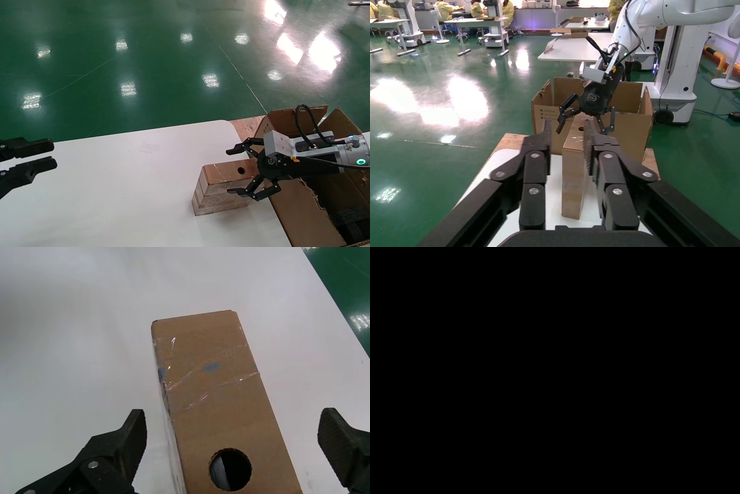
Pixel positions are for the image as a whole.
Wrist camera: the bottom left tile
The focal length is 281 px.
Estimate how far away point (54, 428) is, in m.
0.371
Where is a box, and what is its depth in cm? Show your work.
Location: (225, 426)
Endpoints: (176, 442), (275, 418)
Size in the image = sqrt((275 - 176)**2 + (442 - 418)**2) = 102 px
True size ~ 4.9 cm
Depth = focal length * true size / size in the image = 281 * 4.9 / 102 = 13.5 cm
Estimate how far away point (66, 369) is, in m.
0.406
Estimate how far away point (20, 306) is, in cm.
44.3
